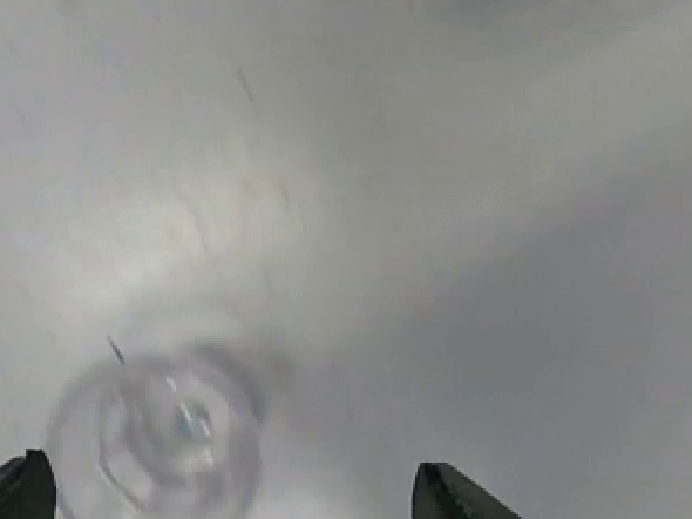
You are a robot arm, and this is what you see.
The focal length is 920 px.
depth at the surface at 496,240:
13 inches.
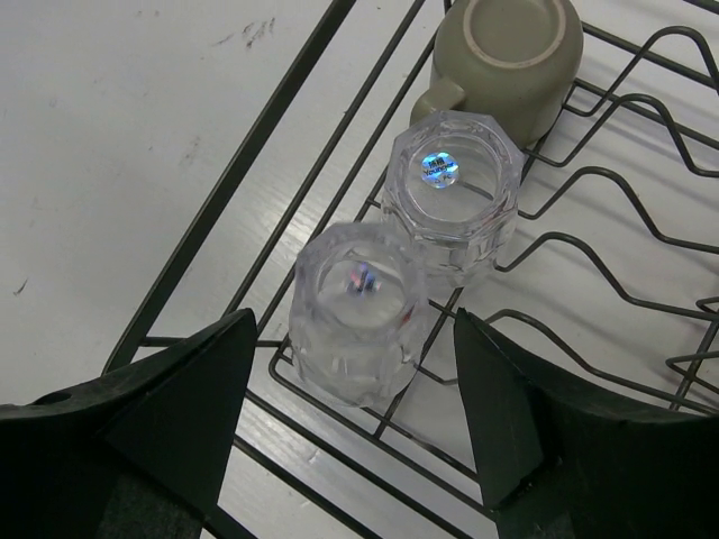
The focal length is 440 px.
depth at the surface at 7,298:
11 inches.
